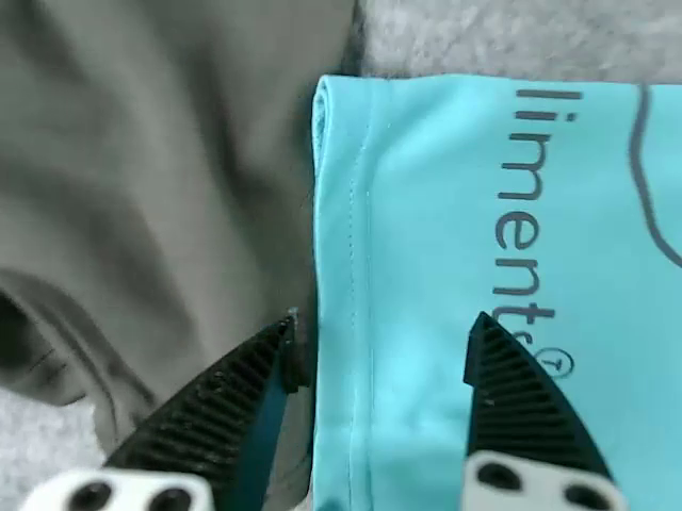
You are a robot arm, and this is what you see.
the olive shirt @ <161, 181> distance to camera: 14.8 cm
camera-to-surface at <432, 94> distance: 13.8 cm
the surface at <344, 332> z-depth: 15.1 cm
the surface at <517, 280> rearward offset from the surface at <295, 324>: 2.1 cm
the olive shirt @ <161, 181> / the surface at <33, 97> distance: 4.6 cm
